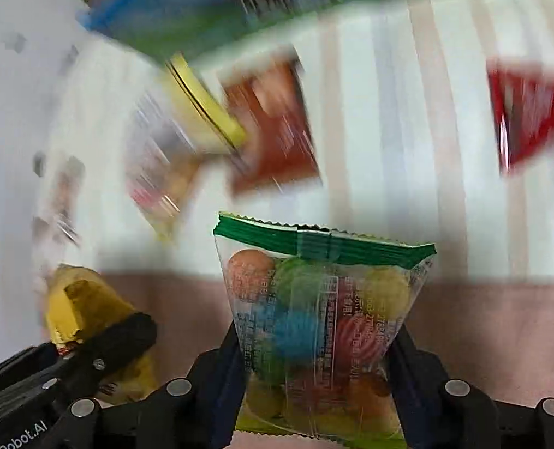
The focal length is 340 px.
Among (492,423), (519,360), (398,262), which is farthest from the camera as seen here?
(519,360)

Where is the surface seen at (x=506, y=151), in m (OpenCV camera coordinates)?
(0.129, -0.044, 0.155)

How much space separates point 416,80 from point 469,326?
15.6 cm

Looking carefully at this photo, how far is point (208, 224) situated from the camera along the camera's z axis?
264mm

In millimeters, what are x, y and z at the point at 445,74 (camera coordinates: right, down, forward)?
(103, -97, 177)

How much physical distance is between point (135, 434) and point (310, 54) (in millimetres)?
252

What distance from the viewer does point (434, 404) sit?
2.62 inches

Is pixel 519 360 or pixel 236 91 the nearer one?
pixel 519 360

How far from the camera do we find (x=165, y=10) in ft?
0.750

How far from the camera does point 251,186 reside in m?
0.245

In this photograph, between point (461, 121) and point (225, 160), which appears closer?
point (461, 121)

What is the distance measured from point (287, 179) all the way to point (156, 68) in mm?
227

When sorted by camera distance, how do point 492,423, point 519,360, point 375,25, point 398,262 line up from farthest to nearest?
point 375,25 > point 519,360 > point 398,262 > point 492,423

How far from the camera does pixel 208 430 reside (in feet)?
0.222

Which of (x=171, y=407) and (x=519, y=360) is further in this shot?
(x=519, y=360)

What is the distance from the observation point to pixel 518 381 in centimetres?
13.8

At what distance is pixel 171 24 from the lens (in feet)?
0.812

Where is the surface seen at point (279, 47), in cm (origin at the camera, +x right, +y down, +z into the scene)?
(-0.2, -14.6, 24.9)

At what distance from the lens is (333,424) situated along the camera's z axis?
0.096 m

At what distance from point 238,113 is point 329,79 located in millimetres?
80

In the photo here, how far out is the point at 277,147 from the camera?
0.237 metres

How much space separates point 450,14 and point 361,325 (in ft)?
0.708

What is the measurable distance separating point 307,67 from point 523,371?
0.250 m
